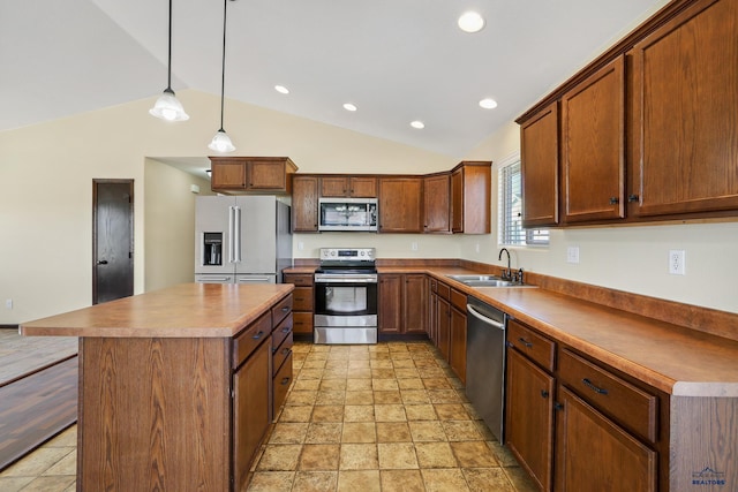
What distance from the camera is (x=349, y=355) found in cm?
360

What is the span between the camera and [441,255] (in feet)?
15.3

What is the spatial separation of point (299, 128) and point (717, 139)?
4396 millimetres

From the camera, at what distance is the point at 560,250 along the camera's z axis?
232 cm

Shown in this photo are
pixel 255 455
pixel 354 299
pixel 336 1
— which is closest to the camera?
pixel 255 455

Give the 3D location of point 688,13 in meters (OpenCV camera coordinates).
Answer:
(1.10, -0.80, 1.09)

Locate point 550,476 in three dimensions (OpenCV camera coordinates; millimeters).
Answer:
(803, 1019, 1399)

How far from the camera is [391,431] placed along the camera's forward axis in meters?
2.17

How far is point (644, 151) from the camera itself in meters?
1.28

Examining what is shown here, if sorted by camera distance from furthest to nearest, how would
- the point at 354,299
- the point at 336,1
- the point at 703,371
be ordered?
1. the point at 354,299
2. the point at 336,1
3. the point at 703,371

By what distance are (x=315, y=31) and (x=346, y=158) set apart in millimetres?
2202

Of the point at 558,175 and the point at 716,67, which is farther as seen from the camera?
the point at 558,175

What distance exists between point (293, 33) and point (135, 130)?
3369 millimetres

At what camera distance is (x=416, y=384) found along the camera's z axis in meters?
2.88

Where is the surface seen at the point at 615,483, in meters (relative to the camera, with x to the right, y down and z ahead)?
(0.82, 0.79, 1.05)

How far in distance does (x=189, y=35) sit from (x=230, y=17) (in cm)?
75

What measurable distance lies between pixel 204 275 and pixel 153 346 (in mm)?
2640

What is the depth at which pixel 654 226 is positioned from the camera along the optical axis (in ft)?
5.17

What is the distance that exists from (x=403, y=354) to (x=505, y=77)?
2886 mm

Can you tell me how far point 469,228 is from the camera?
3.63 meters

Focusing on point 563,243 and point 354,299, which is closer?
point 563,243

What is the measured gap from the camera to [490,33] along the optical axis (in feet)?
6.57

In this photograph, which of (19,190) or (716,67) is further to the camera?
(19,190)
